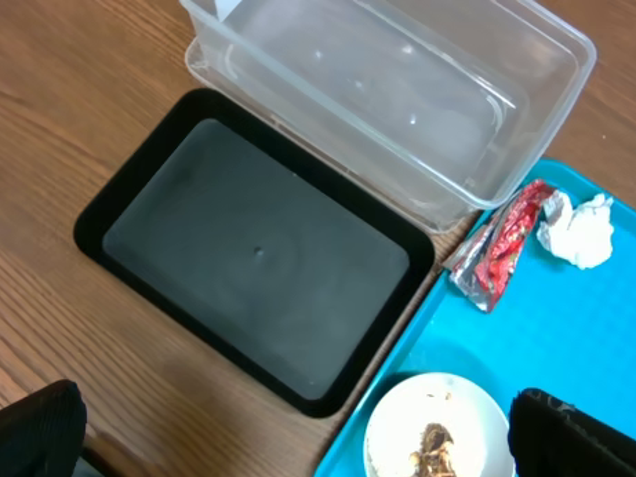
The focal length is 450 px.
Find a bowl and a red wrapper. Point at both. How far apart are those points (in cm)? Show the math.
Bowl: at (433, 399), depth ≈ 38.4 cm
Red wrapper: at (483, 259), depth ≈ 40.4 cm
Difference across the image ≈ 13.0 cm
Depth difference = 40.4 - 38.4 = 2.0 cm
Distance = √(difference across the image² + depth difference²) = √(13.0² + 2.0²) = 13.2 cm
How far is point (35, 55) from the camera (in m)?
0.442
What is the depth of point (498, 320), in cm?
41.6
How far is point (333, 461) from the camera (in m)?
0.374
